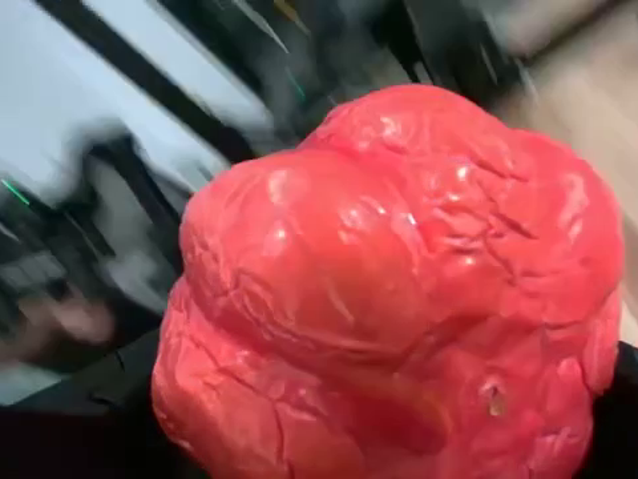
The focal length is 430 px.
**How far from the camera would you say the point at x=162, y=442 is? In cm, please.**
That's 7.0 centimetres.

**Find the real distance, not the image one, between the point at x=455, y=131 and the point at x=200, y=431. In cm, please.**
Estimated: 6.0 centimetres.

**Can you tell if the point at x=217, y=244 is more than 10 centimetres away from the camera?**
no

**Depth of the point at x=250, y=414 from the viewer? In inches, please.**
2.4 inches from the camera.

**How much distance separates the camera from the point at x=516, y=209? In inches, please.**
Around 2.6 inches.

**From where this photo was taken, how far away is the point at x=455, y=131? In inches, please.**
2.7 inches.

